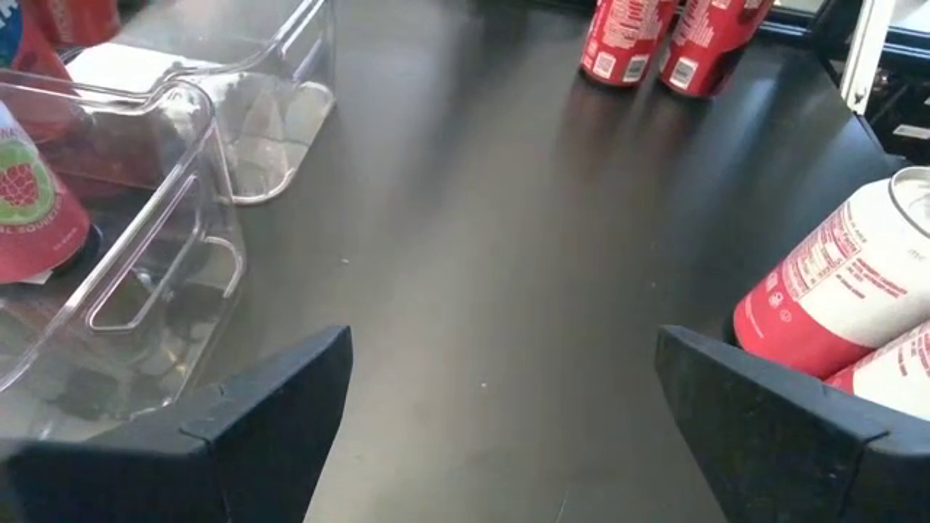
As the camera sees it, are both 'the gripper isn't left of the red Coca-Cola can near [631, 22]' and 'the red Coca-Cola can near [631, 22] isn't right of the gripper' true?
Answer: no
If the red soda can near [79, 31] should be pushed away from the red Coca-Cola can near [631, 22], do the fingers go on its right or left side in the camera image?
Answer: right
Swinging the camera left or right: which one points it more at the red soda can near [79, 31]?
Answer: left
